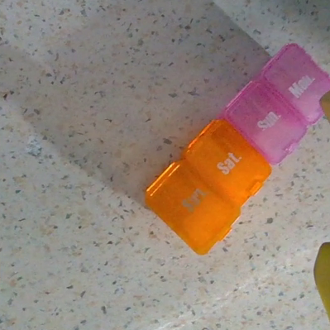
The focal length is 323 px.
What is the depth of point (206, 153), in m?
0.159
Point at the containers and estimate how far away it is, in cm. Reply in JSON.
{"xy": [240, 150], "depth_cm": 16.1}
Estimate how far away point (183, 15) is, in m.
0.187
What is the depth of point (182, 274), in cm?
17.7
